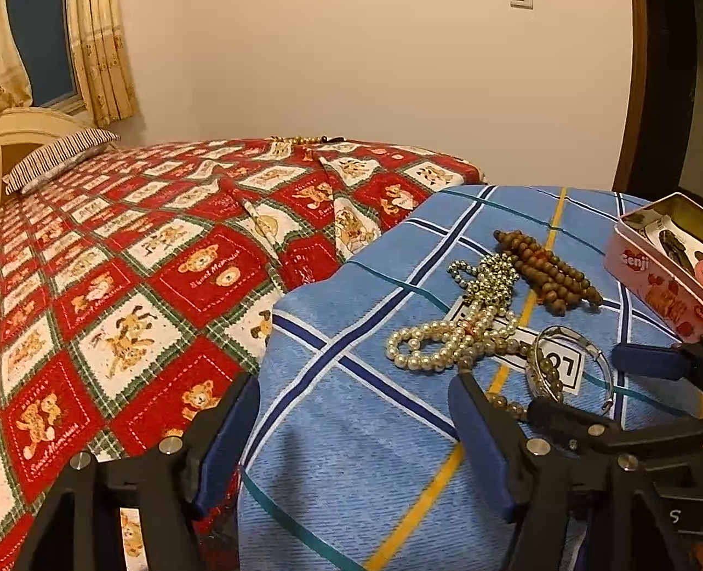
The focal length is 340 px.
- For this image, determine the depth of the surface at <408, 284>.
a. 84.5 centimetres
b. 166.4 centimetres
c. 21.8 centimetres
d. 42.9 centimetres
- c.
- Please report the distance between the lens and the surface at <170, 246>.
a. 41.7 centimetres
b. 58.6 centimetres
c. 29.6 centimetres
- c.
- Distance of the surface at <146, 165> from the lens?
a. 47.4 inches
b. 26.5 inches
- b.
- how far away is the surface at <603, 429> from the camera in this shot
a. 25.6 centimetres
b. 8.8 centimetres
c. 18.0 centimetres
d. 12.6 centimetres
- b.
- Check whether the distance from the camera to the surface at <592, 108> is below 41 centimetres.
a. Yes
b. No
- b.
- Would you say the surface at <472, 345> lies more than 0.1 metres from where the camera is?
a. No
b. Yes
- b.
